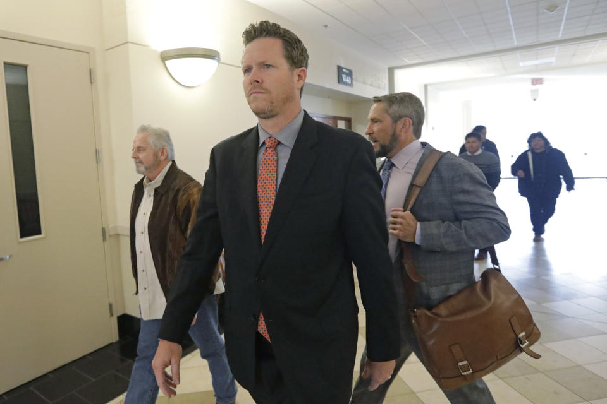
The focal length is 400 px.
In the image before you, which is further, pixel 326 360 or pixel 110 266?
pixel 110 266

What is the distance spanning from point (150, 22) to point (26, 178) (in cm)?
159

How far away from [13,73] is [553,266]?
5.94 metres

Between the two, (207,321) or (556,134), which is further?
(556,134)

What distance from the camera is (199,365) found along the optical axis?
3.04m

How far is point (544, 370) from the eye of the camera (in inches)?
106

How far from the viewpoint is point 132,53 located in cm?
317

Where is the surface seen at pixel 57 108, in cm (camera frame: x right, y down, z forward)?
(-184, -70, 299)

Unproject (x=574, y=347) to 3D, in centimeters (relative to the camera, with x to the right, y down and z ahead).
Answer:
(202, 109, 298)

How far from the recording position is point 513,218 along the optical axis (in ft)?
29.2

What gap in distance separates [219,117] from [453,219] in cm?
299

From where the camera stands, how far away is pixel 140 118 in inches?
128

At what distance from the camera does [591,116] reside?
49.9ft

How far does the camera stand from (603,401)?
2295 millimetres

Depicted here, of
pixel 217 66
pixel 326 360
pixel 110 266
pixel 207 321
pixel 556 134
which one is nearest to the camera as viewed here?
pixel 326 360

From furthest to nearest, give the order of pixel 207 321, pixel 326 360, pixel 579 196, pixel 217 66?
pixel 579 196, pixel 217 66, pixel 207 321, pixel 326 360

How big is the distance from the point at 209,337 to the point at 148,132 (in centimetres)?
118

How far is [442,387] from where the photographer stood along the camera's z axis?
147 cm

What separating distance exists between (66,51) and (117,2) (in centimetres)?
57

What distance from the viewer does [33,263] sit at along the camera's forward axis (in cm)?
287

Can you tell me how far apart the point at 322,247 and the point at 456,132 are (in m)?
17.9

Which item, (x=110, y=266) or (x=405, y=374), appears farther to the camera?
(x=110, y=266)

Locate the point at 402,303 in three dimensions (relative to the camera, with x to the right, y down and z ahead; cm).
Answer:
(41, 42, 166)
